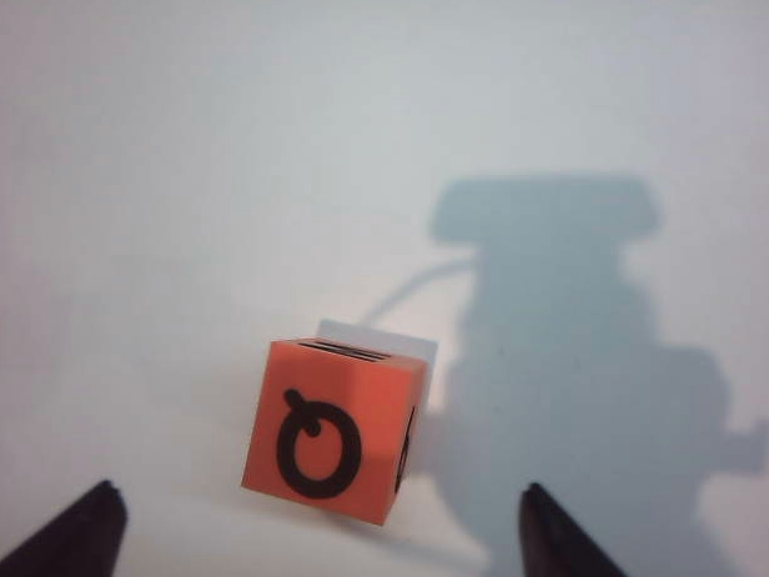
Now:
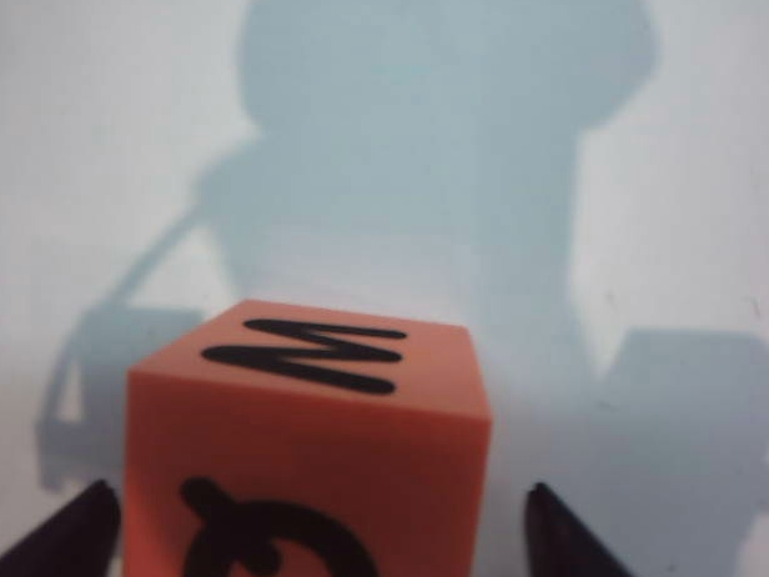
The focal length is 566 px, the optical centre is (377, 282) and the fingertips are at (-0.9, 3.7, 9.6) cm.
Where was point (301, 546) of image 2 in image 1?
[330, 423]
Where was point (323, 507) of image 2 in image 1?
[340, 401]
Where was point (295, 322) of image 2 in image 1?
[340, 346]
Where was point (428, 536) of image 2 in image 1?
[384, 419]
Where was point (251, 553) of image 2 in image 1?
[308, 425]
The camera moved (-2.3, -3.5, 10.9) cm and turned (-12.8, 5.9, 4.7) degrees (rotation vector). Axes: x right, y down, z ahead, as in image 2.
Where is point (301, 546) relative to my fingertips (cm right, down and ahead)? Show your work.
Match in image 1: (330, 423)
Lens distortion: small
Corrected for the turn = (330, 423) rotated by (12.8, -5.9, -4.7) degrees = (279, 300)
Shift in y = 300 − 546 = -246 px
Pixels from centre = 300 − 282 = 18 px
Depth = (focal length × move down − pixels from centre × move ahead) / shift = (566 × (-3.5) − 18 × 10.9) / (-246) = (-1981 − 196.2) / (-246) = -2177.2 / (-246) = 8.9 cm
Right of the camera = (x − centre x) × depth / focal length = (301 − 377) × 8.9 / 566 = -1.2 cm
Down from the camera = (y − centre y) × depth / focal length = (546 − 282) × 8.9 / 566 = 4.2 cm
From the fingertips = (right, down, depth) − fingertips = (-1.2, 4.2, 8.9) − (-0.9, 3.7, 9.6) = (-0.3, 0.5, -0.7) cm
Between the fingers? yes
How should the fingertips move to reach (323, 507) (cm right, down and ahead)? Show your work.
Match in image 1: (340, 401)
Lens distortion: small
Corrected for the turn = (340, 401) rotated by (12.8, -5.9, -4.7) degrees = (287, 278)
Shift in y = 278 − 507 = -229 px
Pixels from centre = 278 − 282 = -4 px
Depth = (focal length × move down − pixels from centre × move ahead) / shift = (566 × (-3.5) − (-4) × 10.9) / (-229) = (-1981 − (-43.6)) / (-229) = -1937.4 / (-229) = 8.5 cm
Right of the camera = (x − centre x) × depth / focal length = (323 − 377) × 8.5 / 566 = -0.8 cm
Down from the camera = (y − centre y) × depth / focal length = (507 − 282) × 8.5 / 566 = 3.4 cm
From the fingertips = (right, down, depth) − fingertips = (-0.8, 3.4, 8.5) − (-0.9, 3.7, 9.6) = (0.1, -0.3, -1.1) cm
Between the fingers? yes
